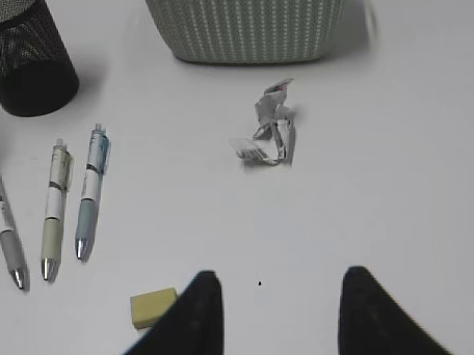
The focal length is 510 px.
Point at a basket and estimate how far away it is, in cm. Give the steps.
Location: (214, 18)
Opposite edges: (154, 19), (339, 19)
Size in the image = 339 − 154 = 185 px
Actual size ≈ 17.9 cm
Distance from the camera = focal length × actual size / size in the image = 510 × 17.9 / 185 = 49.3 cm
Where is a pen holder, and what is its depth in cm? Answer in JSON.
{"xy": [3, 23], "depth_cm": 42.0}
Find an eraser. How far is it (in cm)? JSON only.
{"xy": [149, 306], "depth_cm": 35.6}
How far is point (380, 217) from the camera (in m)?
0.411
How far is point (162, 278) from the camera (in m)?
0.382
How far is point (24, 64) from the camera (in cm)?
45.5
